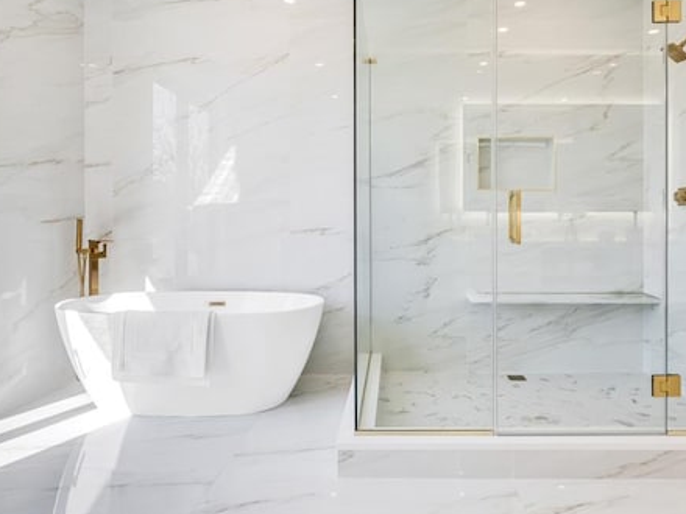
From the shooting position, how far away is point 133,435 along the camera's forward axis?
8.95 ft

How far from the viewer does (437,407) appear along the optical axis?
2255 mm

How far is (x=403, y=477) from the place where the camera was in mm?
2152

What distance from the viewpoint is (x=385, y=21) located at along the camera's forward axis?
2.21m

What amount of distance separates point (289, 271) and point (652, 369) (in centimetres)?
214

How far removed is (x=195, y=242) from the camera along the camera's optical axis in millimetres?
3688

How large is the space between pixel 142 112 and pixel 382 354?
2339 mm

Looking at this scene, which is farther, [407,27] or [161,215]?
[161,215]

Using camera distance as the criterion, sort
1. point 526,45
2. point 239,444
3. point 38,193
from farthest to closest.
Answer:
1. point 38,193
2. point 239,444
3. point 526,45

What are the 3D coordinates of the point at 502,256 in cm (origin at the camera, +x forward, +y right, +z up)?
(219, 62, 0)

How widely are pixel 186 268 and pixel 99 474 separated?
158cm

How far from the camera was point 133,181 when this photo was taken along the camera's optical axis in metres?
3.72

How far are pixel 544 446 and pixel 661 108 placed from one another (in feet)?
4.55

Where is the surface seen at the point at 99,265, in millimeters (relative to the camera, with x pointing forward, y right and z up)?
(3746, -1496, -48)

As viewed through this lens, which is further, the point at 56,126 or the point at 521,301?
the point at 56,126

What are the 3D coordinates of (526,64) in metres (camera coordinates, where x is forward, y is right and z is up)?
(2.12, 0.70, 0.74)

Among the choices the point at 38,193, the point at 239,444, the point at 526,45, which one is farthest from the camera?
the point at 38,193

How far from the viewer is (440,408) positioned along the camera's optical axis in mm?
2254

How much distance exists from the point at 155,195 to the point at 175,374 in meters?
1.36

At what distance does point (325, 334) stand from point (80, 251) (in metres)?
1.52

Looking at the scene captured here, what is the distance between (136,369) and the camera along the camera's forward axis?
112 inches

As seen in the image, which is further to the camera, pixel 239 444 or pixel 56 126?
pixel 56 126

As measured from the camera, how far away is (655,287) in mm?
2173
